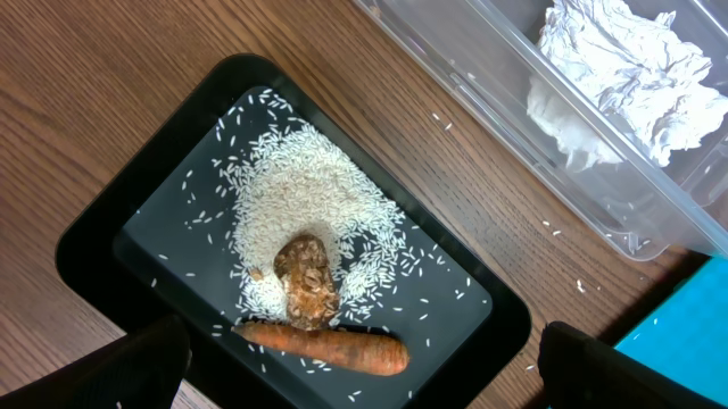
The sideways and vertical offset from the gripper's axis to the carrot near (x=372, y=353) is 0.006 m to the right and 0.134 m down.
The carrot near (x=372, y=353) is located 0.177 m from the end effector's fingertips.
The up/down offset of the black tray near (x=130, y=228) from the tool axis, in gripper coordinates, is 0.057 m down.
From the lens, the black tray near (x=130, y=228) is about 0.261 m away.
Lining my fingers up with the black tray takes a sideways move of 0.167 m to the left.
